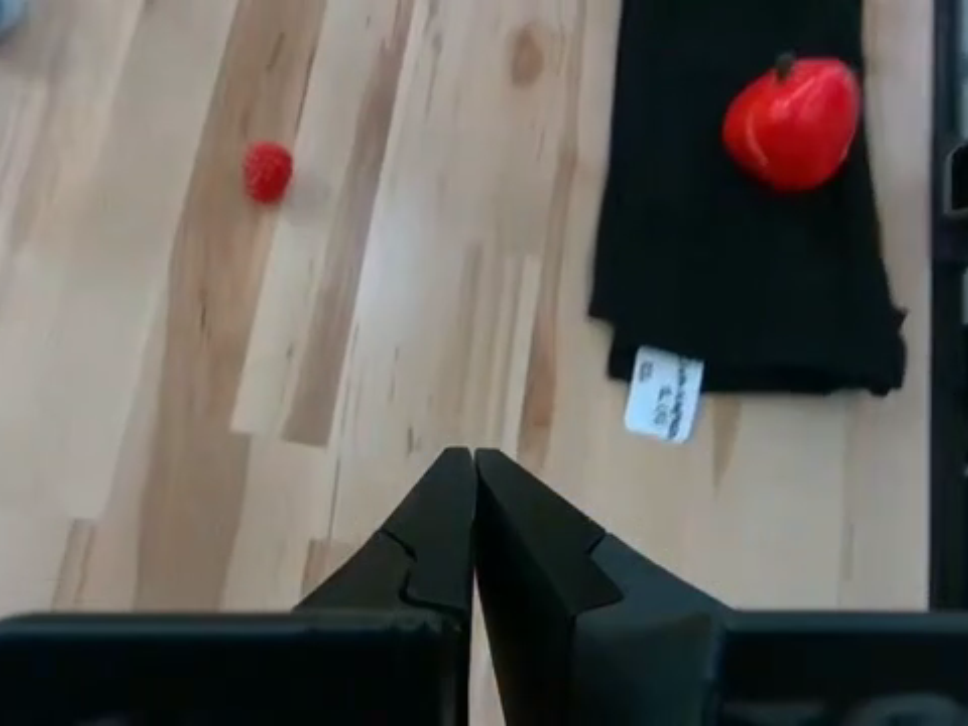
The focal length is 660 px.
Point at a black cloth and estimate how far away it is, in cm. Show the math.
Pixel: (739, 271)
Opposite edges: (603, 197), (872, 197)
Span in pixels = 872 - 603 = 269 px
True span ≈ 14.2 cm
Distance = focal length · true span / span in pixels = 660 · 14.2 / 269 = 34.8 cm
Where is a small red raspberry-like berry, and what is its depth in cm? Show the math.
Pixel: (269, 160)
Opposite edges: (268, 142), (268, 202)
Span in pixels = 202 - 142 = 60 px
True span ≈ 2.7 cm
Distance = focal length · true span / span in pixels = 660 · 2.7 / 60 = 29.7 cm
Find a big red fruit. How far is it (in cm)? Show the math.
Pixel: (793, 111)
Opposite edges: (758, 79), (842, 163)
Span in pixels = √((842 - 758)² + (163 - 79)²) = 119 px
True span ≈ 5.9 cm
Distance = focal length · true span / span in pixels = 660 · 5.9 / 119 = 32.7 cm
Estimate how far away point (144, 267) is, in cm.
29.8
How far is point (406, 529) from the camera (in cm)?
7.4
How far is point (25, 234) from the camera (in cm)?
29.2
